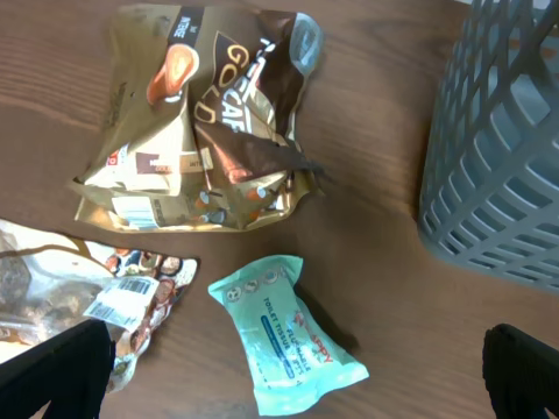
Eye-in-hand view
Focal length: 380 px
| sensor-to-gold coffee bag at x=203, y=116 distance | 30.8 cm |
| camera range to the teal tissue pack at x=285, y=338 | 27.2 cm |
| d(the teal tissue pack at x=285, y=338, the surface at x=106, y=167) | 18.6 cm |
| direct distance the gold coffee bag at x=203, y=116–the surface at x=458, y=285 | 27.1 cm |
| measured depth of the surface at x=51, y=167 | 37.7 cm |
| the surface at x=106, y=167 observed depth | 29.3 cm |
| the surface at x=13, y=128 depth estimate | 39.4 cm |
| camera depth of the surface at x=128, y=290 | 31.1 cm |
